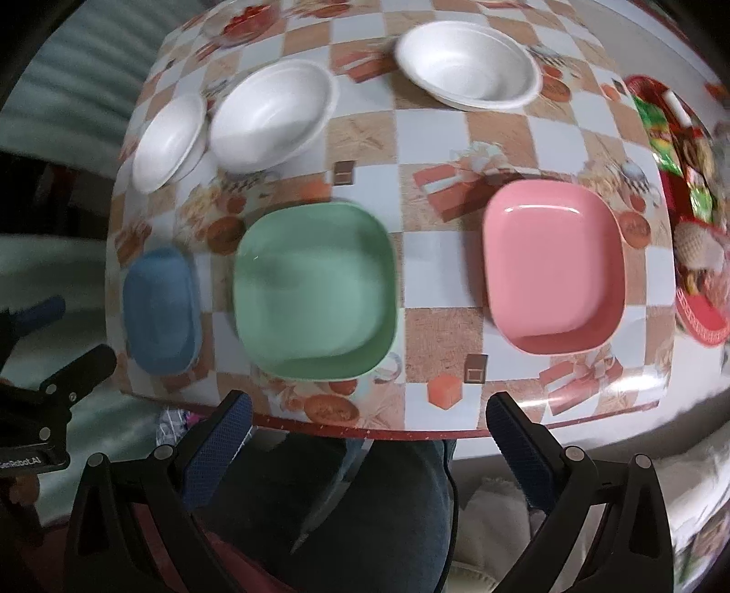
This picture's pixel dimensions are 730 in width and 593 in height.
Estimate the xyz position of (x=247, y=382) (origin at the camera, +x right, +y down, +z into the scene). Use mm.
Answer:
(-125, 79, 281)

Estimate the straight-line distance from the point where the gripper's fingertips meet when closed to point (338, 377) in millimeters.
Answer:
122

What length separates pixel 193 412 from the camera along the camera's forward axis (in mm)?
305

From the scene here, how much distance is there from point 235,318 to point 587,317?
1.131 feet

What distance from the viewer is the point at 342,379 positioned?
24.6cm

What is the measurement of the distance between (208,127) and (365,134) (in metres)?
0.21

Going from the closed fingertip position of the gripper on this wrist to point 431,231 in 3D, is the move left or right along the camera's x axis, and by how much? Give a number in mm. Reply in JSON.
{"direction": "right", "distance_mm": 59}

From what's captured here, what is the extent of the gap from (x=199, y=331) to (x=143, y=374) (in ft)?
0.55

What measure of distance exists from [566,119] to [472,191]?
0.526 feet

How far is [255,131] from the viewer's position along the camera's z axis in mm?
250

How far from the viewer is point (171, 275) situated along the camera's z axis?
0.28 metres

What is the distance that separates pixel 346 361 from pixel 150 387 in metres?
0.32

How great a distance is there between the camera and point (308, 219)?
0.25 metres

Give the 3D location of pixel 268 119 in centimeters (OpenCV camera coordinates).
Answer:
(-10.5, -21.3, 25.0)

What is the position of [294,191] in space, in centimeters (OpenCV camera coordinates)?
(-6.7, -11.6, 25.4)

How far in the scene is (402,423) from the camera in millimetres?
256

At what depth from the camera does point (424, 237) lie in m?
0.24

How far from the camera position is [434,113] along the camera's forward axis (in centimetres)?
22.1

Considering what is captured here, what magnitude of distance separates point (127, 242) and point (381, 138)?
0.39 metres

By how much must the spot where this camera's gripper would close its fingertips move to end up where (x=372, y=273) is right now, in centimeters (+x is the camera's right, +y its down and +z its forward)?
(0.8, -6.8, 11.7)

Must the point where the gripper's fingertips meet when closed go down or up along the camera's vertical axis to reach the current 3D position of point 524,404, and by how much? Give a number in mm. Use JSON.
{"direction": "down", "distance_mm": 55}

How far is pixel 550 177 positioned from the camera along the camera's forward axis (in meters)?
0.21
